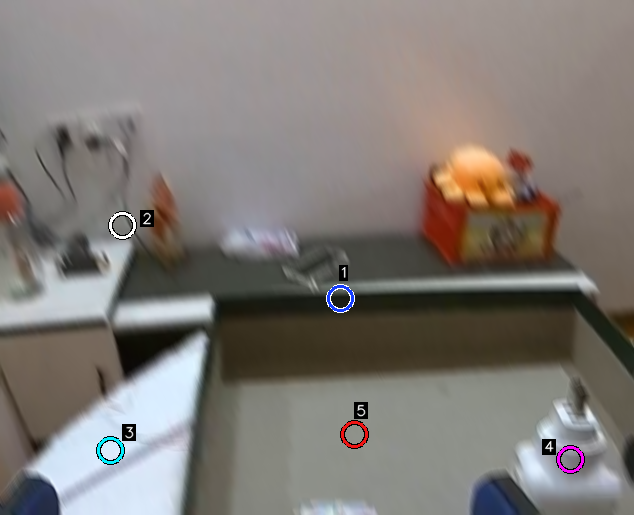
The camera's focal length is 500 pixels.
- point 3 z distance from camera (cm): 26.7
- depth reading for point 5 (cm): 28.5
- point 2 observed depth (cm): 124.9
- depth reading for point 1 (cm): 33.5
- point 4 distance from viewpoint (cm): 19.9
